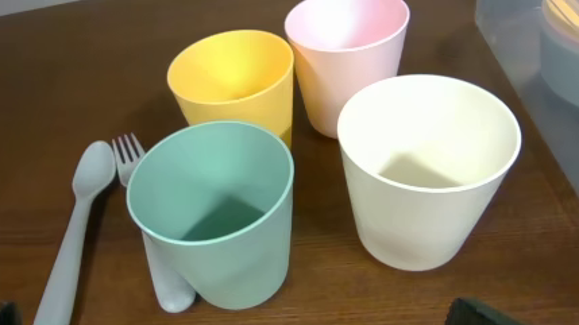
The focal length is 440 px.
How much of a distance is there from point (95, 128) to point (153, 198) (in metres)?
0.192

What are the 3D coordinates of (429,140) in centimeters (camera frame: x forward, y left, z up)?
(24.6, -7.5, 1.1)

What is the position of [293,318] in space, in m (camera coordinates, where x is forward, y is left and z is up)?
(0.235, -0.002, -0.084)

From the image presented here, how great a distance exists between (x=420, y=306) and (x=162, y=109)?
0.258 metres

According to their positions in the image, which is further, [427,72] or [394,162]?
[427,72]

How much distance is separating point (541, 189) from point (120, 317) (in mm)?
260

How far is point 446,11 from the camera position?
0.429m

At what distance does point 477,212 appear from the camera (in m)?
0.202

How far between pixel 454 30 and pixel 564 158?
0.174 metres

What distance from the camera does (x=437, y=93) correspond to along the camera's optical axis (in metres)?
0.229

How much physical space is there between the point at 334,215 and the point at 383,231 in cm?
6.5

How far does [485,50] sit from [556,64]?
12.1 cm

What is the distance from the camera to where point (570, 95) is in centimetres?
25.7

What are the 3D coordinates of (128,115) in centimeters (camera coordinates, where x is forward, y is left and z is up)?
(37.7, 14.3, 4.2)

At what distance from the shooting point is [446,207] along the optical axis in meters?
0.186

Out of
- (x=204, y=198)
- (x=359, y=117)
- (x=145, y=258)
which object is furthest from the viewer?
(x=145, y=258)

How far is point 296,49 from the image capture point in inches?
10.67

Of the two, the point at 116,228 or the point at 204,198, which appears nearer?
the point at 204,198

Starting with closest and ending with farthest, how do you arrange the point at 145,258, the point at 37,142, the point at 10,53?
the point at 145,258
the point at 37,142
the point at 10,53

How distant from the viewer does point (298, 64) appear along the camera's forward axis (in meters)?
0.282

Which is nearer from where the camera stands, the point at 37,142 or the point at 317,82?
the point at 317,82

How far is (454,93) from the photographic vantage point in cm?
22.4

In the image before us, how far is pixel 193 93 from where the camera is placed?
27.8cm
